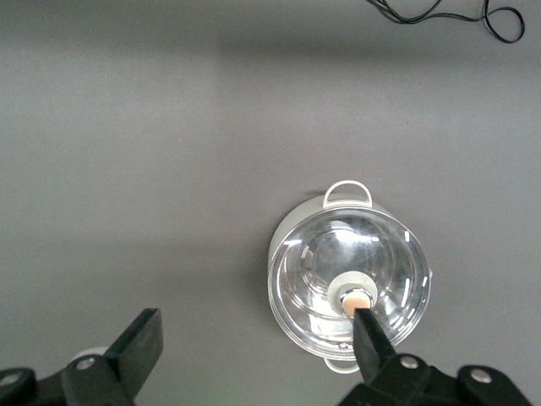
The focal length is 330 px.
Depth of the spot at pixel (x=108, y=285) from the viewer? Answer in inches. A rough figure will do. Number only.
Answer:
25
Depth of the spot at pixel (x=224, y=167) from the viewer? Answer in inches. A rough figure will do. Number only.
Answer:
23
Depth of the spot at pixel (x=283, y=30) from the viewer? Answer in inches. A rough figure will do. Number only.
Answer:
22
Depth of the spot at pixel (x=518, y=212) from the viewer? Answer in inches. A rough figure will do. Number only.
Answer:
23
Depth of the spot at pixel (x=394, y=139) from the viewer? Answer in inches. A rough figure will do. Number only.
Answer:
23
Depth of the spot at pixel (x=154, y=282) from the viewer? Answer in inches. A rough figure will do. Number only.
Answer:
25
